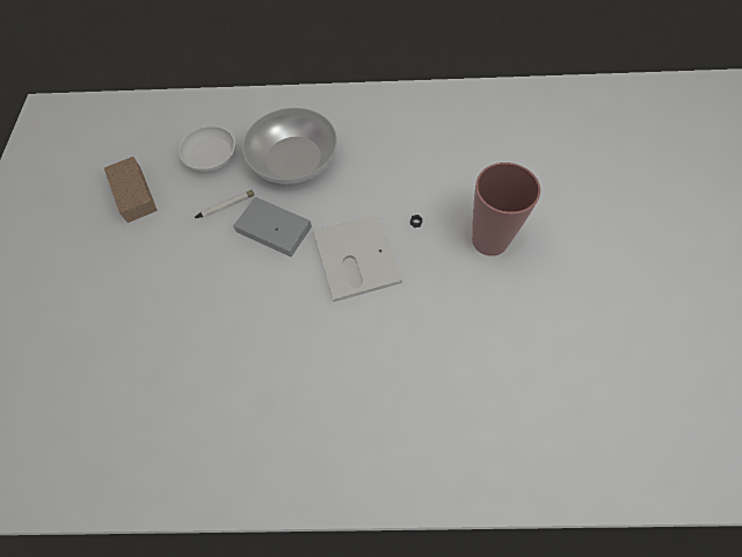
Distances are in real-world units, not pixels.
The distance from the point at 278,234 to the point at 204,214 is 121 millimetres.
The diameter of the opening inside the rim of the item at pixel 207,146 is 82 millimetres.
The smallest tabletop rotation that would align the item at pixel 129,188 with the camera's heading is 24°.
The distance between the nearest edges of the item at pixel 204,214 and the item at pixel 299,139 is 24 millimetres.
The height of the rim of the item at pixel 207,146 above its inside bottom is 15 millimetres.
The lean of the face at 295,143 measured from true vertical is 90°.
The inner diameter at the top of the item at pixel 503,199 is 70 millimetres.
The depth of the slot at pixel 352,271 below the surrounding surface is 6 millimetres.
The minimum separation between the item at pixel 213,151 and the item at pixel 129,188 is 61 millimetres.
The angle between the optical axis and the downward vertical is 27°.
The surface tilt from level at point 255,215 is 0°.
